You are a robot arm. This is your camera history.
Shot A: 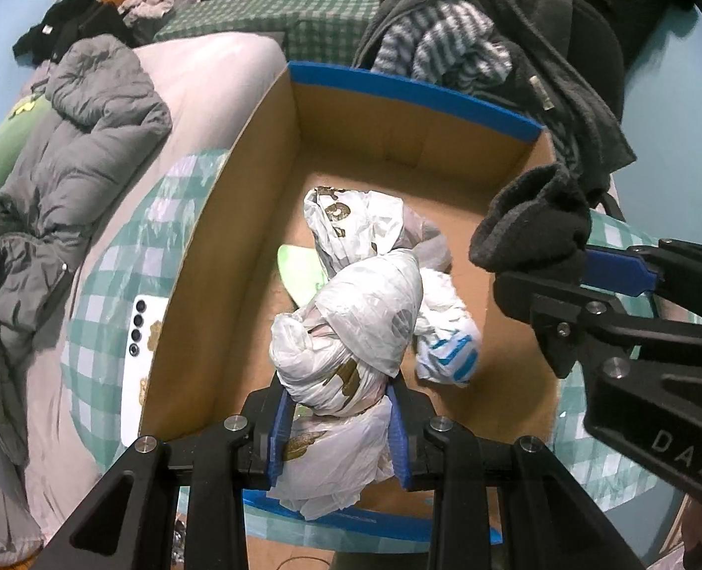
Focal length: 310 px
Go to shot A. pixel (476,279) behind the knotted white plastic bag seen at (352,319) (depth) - 18.5 cm.
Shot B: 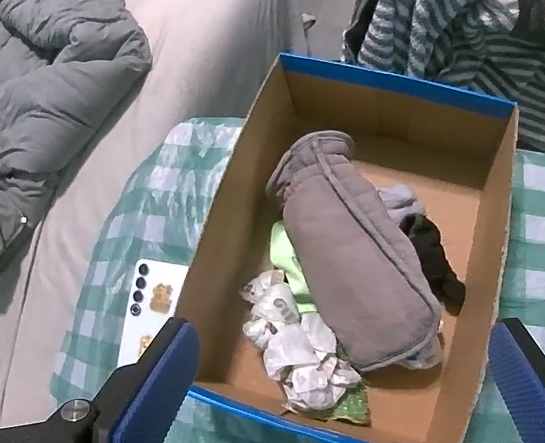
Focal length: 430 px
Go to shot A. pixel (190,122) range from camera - 62.2 cm.
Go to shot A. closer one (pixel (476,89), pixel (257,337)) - Pixel (257,337).
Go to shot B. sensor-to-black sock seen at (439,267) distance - 35.2 cm.
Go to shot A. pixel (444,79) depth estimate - 34.9 cm.
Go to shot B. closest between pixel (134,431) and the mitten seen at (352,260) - Pixel (134,431).
